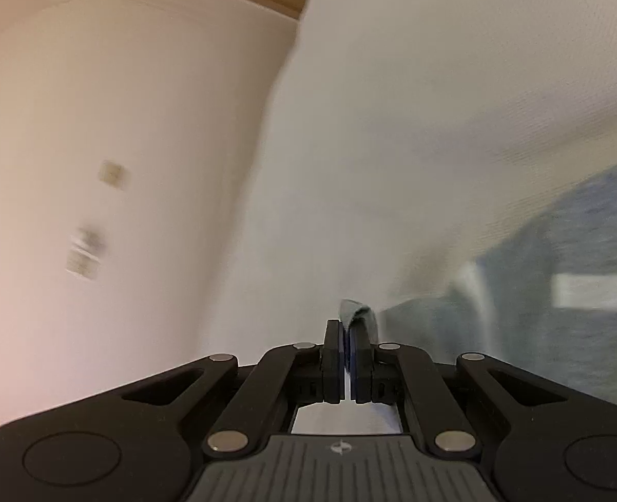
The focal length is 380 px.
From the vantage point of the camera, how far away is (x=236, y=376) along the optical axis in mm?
89

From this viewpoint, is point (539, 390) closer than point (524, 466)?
No

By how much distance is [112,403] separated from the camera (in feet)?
0.21

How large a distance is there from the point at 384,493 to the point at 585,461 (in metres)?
0.03

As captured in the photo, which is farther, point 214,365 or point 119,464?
point 214,365

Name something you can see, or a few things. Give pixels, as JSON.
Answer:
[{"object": "pale wall", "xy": [90, 151]}, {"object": "switch plate", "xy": [113, 174]}]

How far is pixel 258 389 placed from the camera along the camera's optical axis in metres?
0.07

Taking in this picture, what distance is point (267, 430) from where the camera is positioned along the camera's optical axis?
0.06 m

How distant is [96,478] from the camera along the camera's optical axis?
43 millimetres

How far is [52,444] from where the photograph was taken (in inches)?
1.90

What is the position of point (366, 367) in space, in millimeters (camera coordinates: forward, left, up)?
(101, -16, -32)

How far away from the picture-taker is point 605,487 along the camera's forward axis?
0.04m

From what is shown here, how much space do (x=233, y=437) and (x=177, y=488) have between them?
0.01 metres

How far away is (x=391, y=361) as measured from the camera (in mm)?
98

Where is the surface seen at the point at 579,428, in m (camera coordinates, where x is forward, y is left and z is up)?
(0.048, -0.045, -0.031)

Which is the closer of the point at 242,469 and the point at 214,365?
the point at 242,469

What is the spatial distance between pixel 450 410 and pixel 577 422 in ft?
0.08
